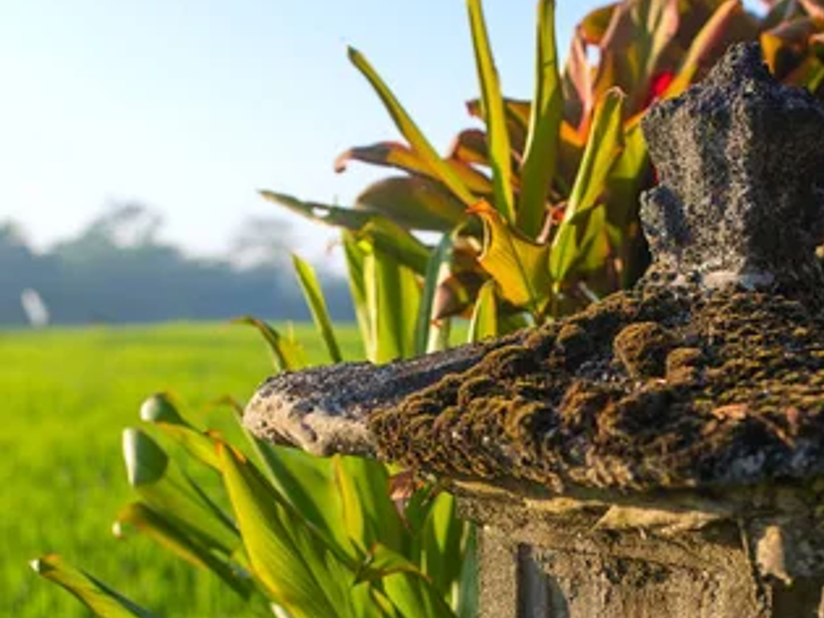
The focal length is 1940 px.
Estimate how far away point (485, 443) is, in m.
1.097
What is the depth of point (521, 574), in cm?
124.9
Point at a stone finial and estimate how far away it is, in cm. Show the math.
Location: (738, 179)
Edges: (738, 284), (741, 45)
Size in the image = √((741 − 738)² + (284 − 45)²) = 239 px
True size ≈ 14.4 cm
Distance from the camera = focal length × true size ÷ size in the image = 1940 × 14.4 ÷ 239 = 116.9 cm
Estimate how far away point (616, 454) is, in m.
1.031
